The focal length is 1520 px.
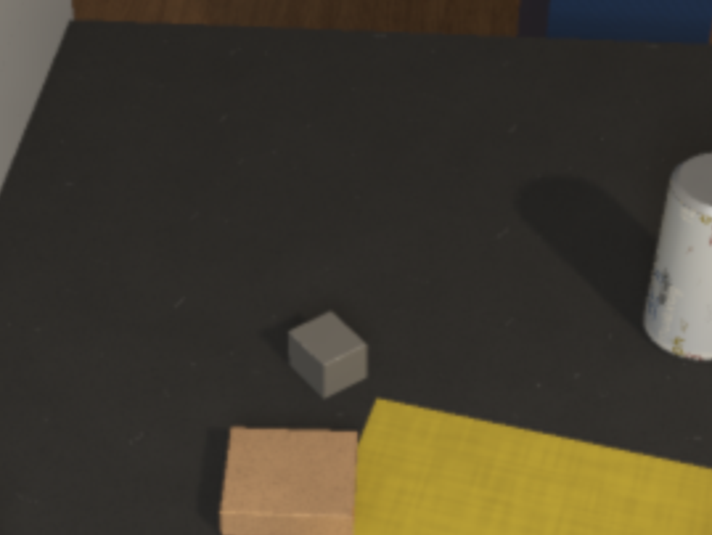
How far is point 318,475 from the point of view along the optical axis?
889 mm

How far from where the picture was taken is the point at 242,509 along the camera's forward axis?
0.868 meters

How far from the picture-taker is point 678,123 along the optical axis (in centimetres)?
120.6

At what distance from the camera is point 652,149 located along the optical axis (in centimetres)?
117.9

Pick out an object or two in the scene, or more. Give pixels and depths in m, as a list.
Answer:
- can (710, 255): 0.942 m
- box (289, 486): 0.882 m

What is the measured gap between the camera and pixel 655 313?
3.273 ft
